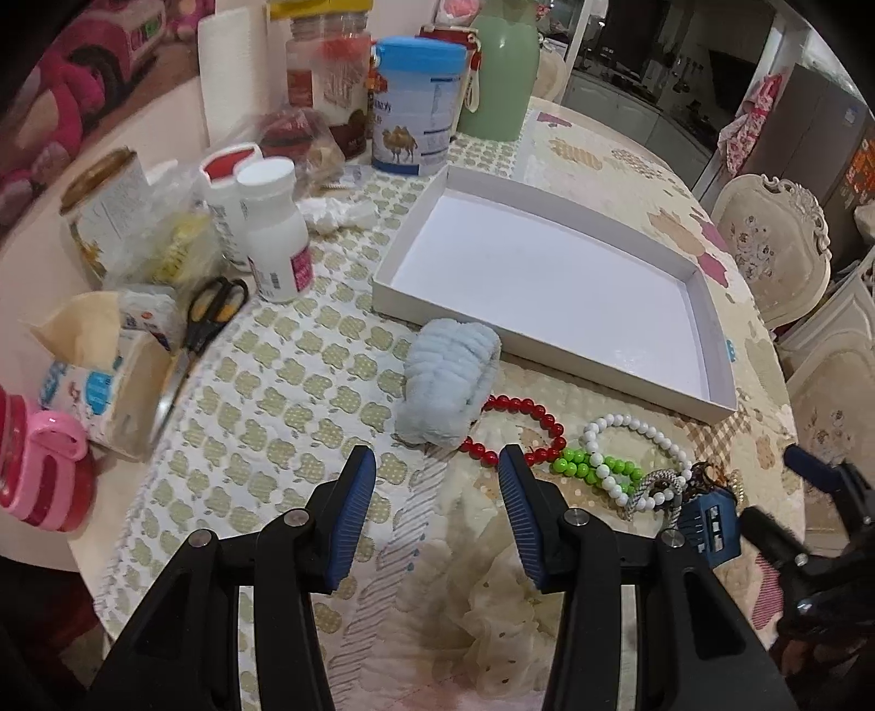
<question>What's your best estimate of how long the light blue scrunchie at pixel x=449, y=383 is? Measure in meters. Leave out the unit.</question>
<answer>0.079</answer>
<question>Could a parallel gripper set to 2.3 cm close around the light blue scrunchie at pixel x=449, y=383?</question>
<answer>No</answer>
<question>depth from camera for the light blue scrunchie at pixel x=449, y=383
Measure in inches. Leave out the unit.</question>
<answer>7.3</answer>
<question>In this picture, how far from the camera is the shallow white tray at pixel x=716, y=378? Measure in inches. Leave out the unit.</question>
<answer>10.1</answer>
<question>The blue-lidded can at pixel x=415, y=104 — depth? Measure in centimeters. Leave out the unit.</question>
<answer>27.9</answer>
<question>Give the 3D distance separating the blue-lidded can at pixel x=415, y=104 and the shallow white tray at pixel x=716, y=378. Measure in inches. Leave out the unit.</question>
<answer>16.7</answer>
